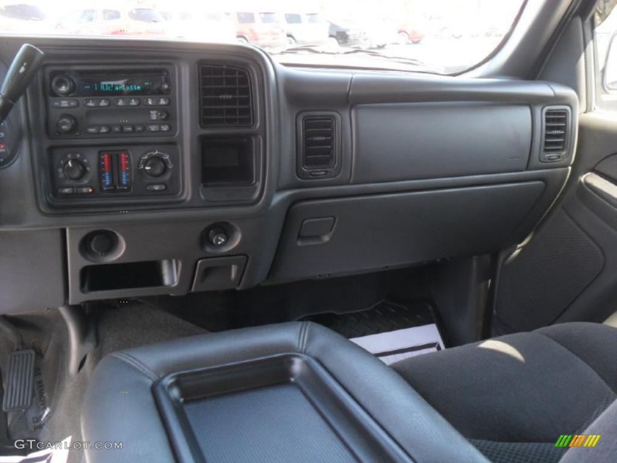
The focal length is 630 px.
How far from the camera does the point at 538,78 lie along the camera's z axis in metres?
2.40

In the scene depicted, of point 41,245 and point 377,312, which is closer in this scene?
point 41,245

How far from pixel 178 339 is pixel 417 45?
1403 mm

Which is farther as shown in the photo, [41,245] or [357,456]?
[41,245]

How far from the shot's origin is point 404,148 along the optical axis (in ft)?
6.44

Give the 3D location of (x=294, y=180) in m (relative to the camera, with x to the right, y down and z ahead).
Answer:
(-0.04, -0.15, 1.84)

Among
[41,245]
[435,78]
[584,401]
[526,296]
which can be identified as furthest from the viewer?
[526,296]

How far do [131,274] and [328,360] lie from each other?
791mm

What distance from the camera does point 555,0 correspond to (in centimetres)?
223

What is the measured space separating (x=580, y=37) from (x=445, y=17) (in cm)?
51

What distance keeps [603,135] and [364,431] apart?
1.56m

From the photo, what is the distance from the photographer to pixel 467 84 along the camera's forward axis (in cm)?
204

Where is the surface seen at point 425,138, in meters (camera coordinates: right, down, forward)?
(0.37, -0.29, 1.99)

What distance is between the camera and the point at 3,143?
1.50 m

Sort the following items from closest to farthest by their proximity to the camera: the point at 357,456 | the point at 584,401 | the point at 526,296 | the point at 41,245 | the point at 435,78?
1. the point at 357,456
2. the point at 584,401
3. the point at 41,245
4. the point at 435,78
5. the point at 526,296

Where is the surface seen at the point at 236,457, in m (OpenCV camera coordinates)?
(-0.13, 0.40, 1.13)

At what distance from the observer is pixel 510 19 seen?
2.41 m

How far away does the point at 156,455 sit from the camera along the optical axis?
1.06 meters

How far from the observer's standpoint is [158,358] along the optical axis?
1.37m

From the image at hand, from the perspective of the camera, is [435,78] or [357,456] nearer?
[357,456]

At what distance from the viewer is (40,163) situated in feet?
5.07

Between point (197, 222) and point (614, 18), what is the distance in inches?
66.9

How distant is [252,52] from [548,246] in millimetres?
1383
